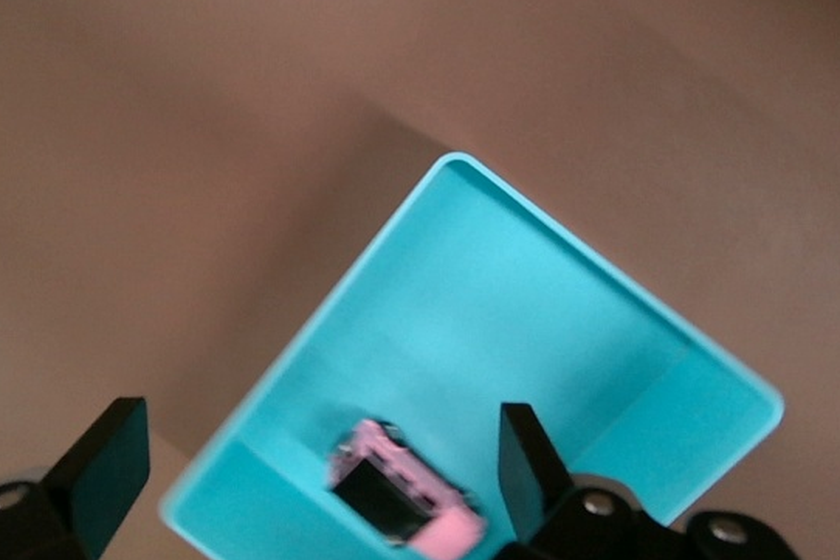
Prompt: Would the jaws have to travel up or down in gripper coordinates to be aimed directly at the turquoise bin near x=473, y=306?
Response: Down.

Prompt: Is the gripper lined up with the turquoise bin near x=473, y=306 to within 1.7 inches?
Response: No.

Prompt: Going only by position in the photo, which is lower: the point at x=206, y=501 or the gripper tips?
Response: The point at x=206, y=501.

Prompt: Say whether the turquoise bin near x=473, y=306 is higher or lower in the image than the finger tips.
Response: Higher.

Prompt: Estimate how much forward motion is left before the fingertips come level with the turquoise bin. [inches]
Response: Around 11.1 inches.

